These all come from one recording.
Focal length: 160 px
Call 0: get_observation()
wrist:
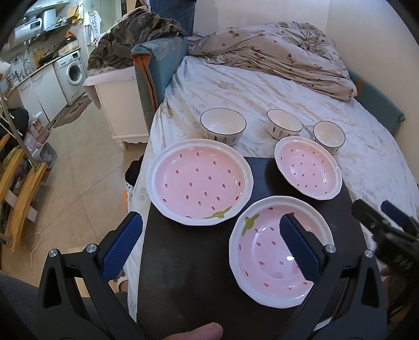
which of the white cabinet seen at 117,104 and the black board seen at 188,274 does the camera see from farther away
The white cabinet is more distant.
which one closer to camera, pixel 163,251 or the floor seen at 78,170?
I'd say pixel 163,251.
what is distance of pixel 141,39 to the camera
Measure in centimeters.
It's roughly 47.9 centimeters from the lens.
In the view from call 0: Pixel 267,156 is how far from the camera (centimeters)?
Around 38.3 centimeters.
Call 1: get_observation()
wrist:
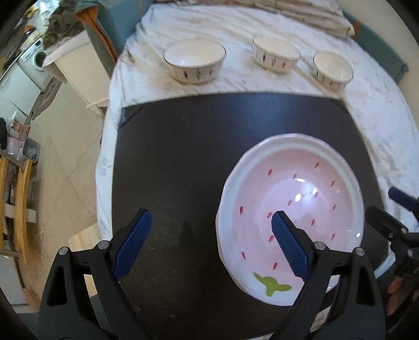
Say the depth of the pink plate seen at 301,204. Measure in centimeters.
Roughly 17.7 centimeters.
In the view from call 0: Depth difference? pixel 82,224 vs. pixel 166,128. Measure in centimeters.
Estimated 24.9 centimeters.
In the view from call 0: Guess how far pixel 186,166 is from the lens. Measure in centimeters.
I'd estimate 34.0 centimeters.
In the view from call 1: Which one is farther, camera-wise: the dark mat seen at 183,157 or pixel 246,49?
Pixel 246,49 is farther.
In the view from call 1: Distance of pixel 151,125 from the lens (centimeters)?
That's 23.3 centimeters.
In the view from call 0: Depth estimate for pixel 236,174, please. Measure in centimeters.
Somewhere near 32.2 centimeters.
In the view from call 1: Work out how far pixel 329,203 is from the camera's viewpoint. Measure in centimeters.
Roughly 17.1 centimeters.
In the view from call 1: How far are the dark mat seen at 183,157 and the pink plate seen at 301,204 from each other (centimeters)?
Looks like 16.7 centimeters.
